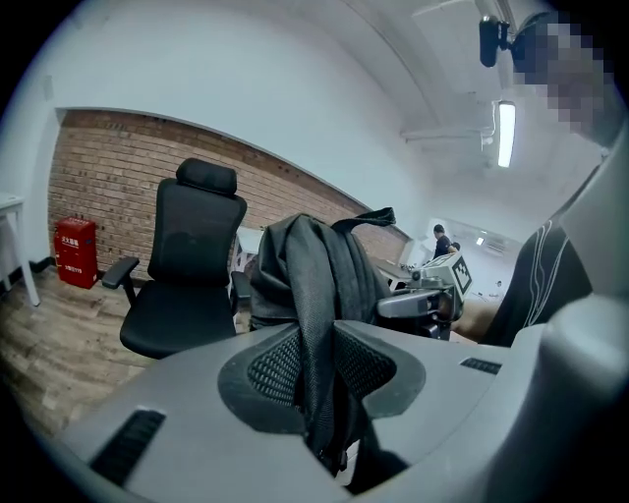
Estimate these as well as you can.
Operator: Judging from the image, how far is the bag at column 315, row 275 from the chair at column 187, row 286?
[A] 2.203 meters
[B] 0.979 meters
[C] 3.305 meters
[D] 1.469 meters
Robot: [B]
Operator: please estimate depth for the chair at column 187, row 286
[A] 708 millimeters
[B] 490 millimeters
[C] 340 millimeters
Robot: [A]
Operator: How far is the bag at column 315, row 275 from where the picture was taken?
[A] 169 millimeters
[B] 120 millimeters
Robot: [B]
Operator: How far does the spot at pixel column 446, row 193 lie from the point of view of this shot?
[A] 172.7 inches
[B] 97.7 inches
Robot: [B]
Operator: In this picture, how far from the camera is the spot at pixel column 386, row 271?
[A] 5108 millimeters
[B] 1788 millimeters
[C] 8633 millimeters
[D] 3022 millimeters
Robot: [B]
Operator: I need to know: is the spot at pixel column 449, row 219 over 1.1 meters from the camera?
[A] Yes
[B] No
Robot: [A]
